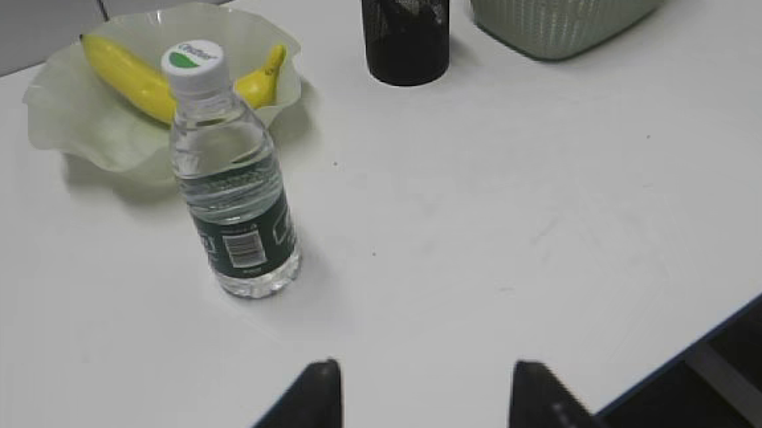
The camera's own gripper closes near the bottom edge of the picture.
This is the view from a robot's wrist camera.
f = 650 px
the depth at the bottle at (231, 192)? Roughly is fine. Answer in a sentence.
The distance from the camera to the bottle at (231, 192) comes out to 364 millimeters.

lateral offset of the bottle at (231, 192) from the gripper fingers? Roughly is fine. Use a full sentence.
The lateral move that lines the hand up with the bottle at (231, 192) is 104 millimeters to the left.

